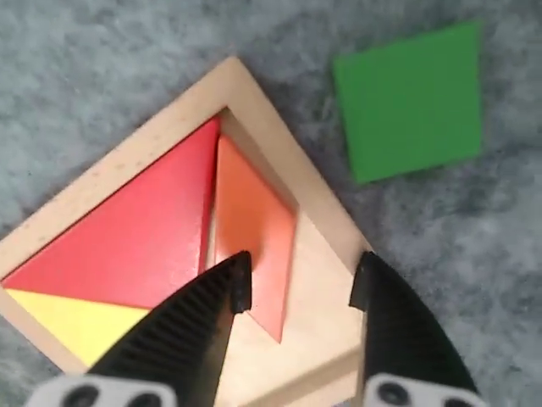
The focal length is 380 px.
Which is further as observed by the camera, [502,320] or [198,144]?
[502,320]

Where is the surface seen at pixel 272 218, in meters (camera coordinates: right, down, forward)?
(-0.002, 0.005, 0.122)

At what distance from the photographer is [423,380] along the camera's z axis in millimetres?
77

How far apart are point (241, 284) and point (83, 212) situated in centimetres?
5.7

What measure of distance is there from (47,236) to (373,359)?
110 mm

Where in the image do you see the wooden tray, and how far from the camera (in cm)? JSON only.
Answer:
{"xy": [128, 165], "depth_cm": 11.7}

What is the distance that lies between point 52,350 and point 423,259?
0.139m

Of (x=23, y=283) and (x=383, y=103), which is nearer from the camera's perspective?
(x=383, y=103)

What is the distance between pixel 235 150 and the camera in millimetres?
115

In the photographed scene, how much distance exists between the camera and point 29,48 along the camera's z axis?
0.115m

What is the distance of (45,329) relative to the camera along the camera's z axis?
141 mm

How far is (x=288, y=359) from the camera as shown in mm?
149

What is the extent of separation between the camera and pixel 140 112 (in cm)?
11.9

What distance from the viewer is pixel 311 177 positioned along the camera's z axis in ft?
0.378

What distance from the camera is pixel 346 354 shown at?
145 millimetres

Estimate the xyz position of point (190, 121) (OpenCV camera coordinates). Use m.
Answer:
(-0.026, -0.024, 0.111)

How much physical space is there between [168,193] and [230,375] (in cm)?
8.1
